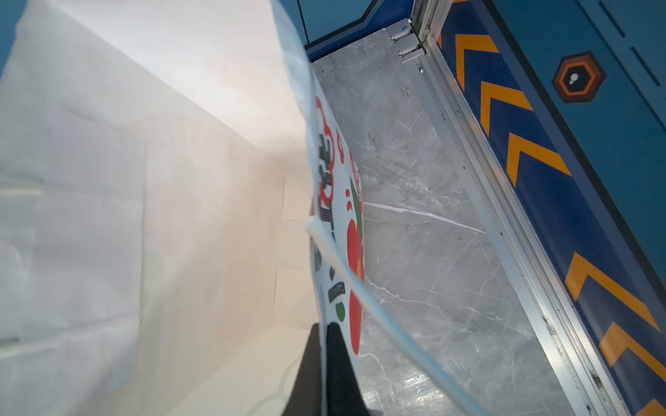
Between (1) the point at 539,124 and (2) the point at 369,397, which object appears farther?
(2) the point at 369,397

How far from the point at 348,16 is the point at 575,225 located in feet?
1.332

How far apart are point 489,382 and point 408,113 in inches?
13.85

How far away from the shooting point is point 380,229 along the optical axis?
33.5cm

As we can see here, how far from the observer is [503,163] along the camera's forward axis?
14.41 inches

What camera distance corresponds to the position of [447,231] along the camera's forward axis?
0.323 metres

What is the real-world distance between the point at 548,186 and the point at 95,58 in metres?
0.436

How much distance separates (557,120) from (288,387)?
0.359m

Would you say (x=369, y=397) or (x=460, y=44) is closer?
(x=369, y=397)

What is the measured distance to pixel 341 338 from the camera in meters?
0.082

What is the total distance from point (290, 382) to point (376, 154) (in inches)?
11.28

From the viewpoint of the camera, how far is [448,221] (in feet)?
1.067

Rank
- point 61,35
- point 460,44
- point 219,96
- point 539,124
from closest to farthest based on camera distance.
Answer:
point 61,35 → point 219,96 → point 539,124 → point 460,44

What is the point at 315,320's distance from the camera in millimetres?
201

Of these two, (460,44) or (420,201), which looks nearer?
(420,201)

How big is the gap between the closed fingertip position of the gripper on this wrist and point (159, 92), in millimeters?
137

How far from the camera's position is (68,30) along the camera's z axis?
3.29 inches

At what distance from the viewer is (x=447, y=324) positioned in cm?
30.7

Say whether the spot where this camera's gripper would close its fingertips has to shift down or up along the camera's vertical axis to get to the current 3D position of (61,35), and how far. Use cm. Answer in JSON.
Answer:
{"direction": "up", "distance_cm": 10.5}

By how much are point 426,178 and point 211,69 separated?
0.995ft

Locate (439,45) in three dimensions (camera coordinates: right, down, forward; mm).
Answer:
(199, -254, 407)

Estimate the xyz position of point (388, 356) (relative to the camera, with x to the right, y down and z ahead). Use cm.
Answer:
(8.4, 19.4, 31.1)

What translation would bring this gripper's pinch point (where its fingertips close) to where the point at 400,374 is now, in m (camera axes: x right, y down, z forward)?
(0.100, 0.162, 0.211)

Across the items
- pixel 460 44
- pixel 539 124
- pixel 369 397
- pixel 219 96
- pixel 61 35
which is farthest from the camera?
pixel 460 44

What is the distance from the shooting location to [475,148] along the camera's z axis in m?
0.361

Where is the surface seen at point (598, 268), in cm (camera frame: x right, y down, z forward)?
(32.6, 7.5, 27.8)

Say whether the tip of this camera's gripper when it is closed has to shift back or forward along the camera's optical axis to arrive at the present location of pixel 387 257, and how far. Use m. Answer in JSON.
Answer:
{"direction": "forward", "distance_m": 0.234}
